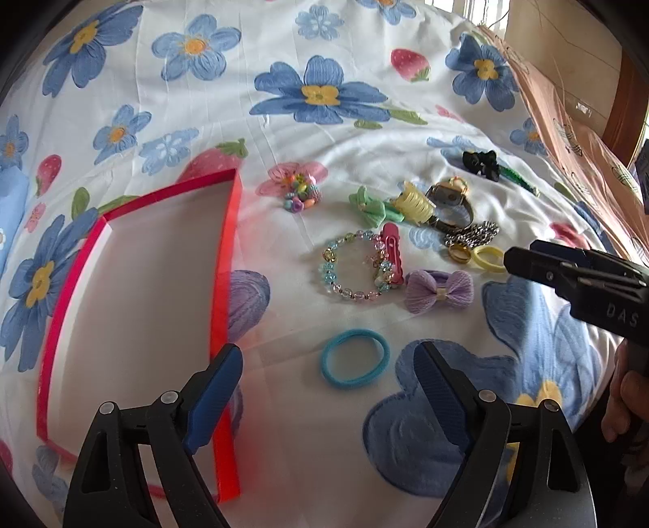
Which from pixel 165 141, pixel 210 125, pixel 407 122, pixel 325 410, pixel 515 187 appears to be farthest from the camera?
pixel 407 122

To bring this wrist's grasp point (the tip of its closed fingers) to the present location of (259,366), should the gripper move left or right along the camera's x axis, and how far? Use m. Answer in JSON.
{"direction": "left", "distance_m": 0.042}

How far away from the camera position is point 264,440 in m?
0.11

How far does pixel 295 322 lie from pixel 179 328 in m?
0.09

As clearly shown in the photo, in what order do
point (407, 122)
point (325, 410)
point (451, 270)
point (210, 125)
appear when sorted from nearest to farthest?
point (325, 410)
point (451, 270)
point (210, 125)
point (407, 122)

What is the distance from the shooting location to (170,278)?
189 millimetres

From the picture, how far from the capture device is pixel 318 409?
0.408ft

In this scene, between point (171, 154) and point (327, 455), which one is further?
point (171, 154)

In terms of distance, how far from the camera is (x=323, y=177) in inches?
10.56

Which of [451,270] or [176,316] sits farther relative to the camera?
[451,270]

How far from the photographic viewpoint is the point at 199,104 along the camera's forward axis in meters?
0.36

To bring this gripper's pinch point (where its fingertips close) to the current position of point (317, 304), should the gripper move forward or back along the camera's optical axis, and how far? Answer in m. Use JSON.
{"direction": "forward", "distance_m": 0.040}

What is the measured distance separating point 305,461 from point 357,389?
5.0 centimetres

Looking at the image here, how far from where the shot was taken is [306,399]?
0.422 ft

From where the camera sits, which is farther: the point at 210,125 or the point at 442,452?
the point at 210,125

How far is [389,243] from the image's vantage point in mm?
196

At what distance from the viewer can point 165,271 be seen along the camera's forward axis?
0.19 meters

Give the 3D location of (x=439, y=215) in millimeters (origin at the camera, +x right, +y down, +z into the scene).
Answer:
(116, -66, 239)

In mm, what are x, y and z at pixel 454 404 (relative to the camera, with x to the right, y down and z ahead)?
(42, 42, 68)

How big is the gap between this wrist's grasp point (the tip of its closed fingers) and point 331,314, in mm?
36

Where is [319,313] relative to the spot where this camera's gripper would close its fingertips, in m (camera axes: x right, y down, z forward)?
(-0.006, -0.011, 0.035)

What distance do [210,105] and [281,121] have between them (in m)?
0.17

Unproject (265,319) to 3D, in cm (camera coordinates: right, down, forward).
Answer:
(-4.2, 2.7, 16.3)

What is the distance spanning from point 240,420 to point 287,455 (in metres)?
0.03

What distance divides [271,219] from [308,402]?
165mm

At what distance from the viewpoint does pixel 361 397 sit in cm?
12.7
